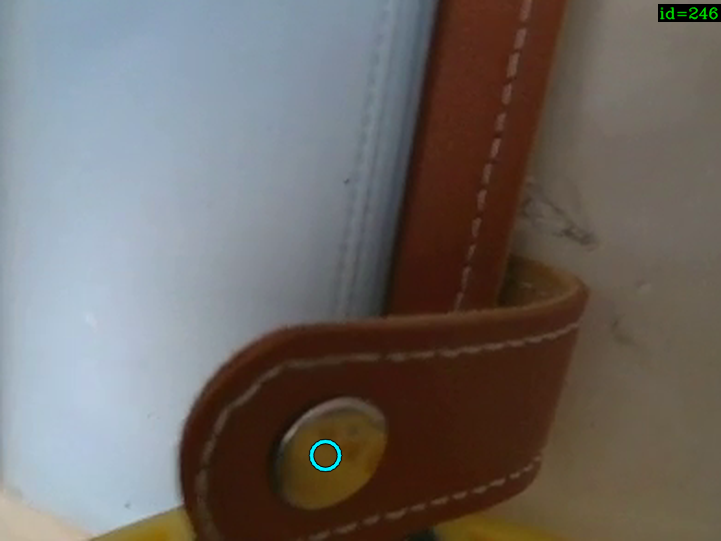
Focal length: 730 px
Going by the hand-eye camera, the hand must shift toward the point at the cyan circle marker up.
